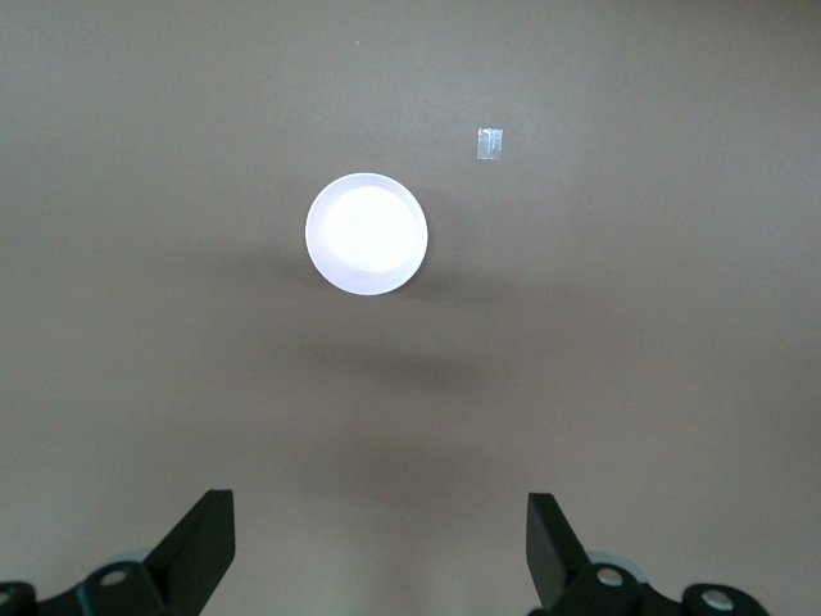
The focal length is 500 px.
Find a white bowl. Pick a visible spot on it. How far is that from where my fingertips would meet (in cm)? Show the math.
Where the fingertips would meet: at (383, 501), depth: about 16.4 cm
White bowl: at (366, 227), depth: about 51.6 cm
Forward = object depth - fingertip depth = 51.6 - 16.4 = 35.2 cm
Right of the fingertips: about -4.0 cm
Down from the fingertips: about -15.1 cm
Total distance = sqrt(forward^2 + right^2 + down^2) = sqrt(35.2^2 + (-4.0)^2 + (-15.1)^2) = 38.5 cm
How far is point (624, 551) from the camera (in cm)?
62.3
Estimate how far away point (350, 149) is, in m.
0.50
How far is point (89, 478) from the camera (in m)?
0.60
